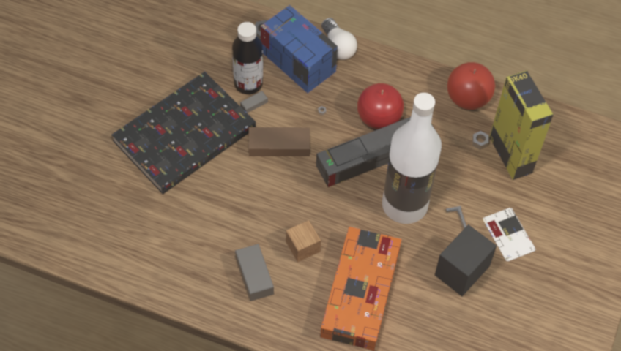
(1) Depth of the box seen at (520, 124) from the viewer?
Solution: Along the camera's viewing axis, the box seen at (520, 124) is 6.4 ft out.
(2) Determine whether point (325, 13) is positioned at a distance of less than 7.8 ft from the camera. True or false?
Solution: False
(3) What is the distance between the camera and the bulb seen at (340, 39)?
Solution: The distance between the lens and the bulb seen at (340, 39) is 7.0 ft.
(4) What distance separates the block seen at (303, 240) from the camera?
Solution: In this image, the depth of the block seen at (303, 240) is roughly 6.4 ft.
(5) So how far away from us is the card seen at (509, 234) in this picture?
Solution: The scene depth at the card seen at (509, 234) is 6.6 ft.
